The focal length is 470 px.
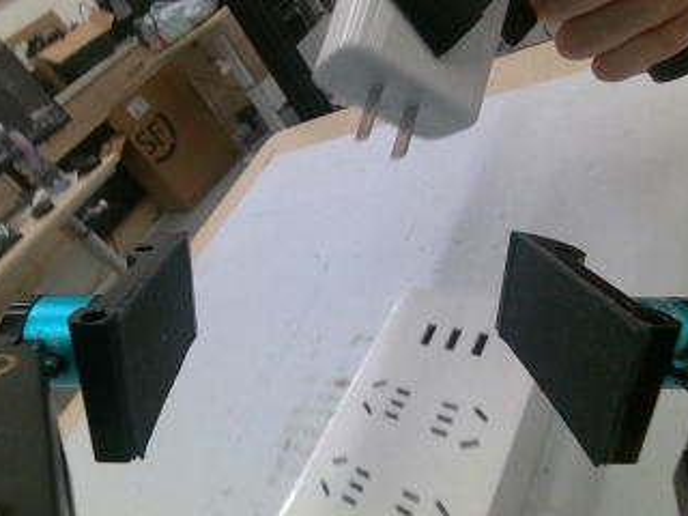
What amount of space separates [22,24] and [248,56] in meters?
1.73

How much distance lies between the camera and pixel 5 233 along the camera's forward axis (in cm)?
136.8

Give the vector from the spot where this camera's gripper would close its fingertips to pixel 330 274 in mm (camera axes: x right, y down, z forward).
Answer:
(-12, 5, 260)

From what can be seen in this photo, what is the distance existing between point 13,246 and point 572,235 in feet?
4.66

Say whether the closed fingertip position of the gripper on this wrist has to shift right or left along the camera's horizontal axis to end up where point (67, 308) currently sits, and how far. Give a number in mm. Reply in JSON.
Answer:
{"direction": "left", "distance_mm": 49}

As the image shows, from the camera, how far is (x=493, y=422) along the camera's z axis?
19.7cm

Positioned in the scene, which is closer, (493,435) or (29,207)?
(493,435)

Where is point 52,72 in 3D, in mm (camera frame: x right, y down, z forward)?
(-1613, -1031, 2442)

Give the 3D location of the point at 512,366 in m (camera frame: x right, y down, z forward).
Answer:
(0.074, 0.048, 0.212)

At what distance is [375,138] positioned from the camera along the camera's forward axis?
0.50m

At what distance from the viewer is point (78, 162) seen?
238.4 centimetres

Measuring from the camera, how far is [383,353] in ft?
0.82

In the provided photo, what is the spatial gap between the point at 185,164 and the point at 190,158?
4.8 centimetres

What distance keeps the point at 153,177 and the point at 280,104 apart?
2.591ft

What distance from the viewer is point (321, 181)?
0.49m

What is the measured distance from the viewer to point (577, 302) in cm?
8.6

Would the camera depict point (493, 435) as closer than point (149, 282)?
No

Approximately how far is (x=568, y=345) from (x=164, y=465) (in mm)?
304

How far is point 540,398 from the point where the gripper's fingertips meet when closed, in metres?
0.14

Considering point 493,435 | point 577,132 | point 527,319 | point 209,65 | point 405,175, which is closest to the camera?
point 527,319

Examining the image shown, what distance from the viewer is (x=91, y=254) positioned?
1737 millimetres

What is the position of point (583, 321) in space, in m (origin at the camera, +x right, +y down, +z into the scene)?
(0.041, 0.011, 0.084)

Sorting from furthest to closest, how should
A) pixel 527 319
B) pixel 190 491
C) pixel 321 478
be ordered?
pixel 190 491
pixel 321 478
pixel 527 319

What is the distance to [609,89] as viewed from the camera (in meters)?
0.37

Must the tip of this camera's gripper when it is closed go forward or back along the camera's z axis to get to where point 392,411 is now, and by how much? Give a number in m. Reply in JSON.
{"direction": "forward", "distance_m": 0.109}

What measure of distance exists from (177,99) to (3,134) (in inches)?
47.12

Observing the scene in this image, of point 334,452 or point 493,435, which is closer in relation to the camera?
point 493,435
